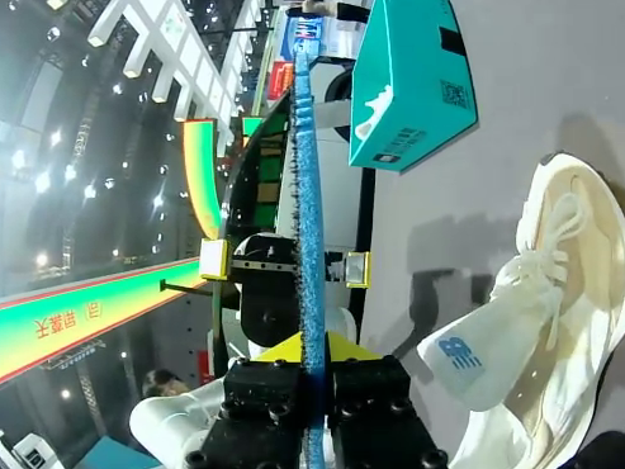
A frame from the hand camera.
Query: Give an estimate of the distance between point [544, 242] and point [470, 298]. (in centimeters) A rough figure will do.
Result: Roughly 23 cm.
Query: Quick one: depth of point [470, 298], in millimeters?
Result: Roughly 326 mm.
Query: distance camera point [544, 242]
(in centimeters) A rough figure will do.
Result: Roughly 13 cm.
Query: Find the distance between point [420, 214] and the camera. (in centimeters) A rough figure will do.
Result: Roughly 54 cm.
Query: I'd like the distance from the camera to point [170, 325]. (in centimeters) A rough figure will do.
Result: Roughly 583 cm.
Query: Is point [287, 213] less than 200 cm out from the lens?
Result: Nope.
